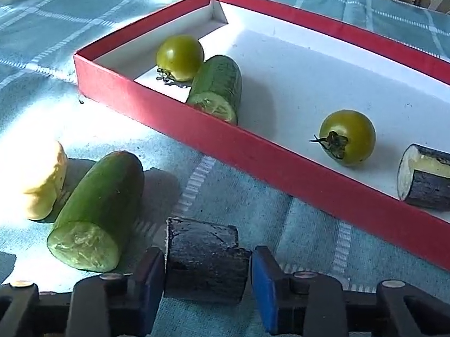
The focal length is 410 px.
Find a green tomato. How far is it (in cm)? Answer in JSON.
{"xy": [178, 57], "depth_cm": 28.6}
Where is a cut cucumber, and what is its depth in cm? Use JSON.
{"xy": [94, 224], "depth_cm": 17.1}
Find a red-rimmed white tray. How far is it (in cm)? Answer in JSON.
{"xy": [305, 64], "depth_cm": 33.6}
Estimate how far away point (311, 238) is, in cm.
20.7
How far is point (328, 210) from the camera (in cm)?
21.5
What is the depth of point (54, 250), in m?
0.176
